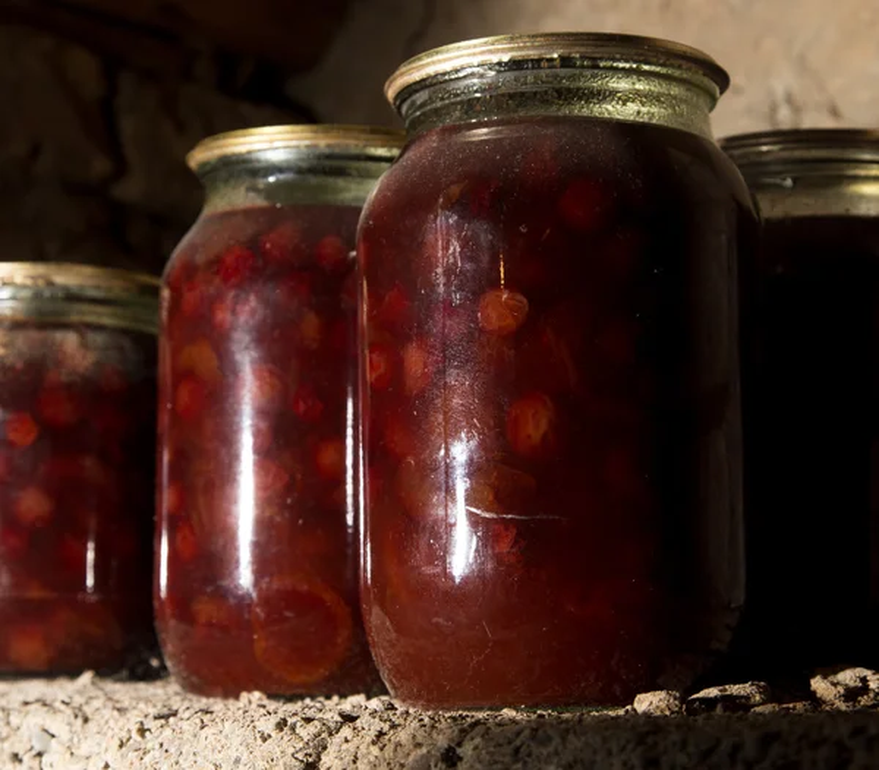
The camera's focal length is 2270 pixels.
**Work out how far the glass jar seen at <553, 374> is from the camera's viewpoint. Tell me briefly.**
The glass jar seen at <553, 374> sits about 562 mm away.

**Based on this photo, what's the distance between the spot at pixel <617, 495> and the gold metal lid seen at <558, 56>? Tell me briefly.**
I get 114 mm.

**Is the separation between the gold metal lid seen at <558, 56> and the camera under 1000 mm? (yes/no)**
yes

**Depth reading at the spot at pixel <617, 495>? Tell me briefly.**
561 mm from the camera.

**What's the depth to the spot at pixel <183, 499>? Tell me briefly.**
I'd estimate 670 mm.

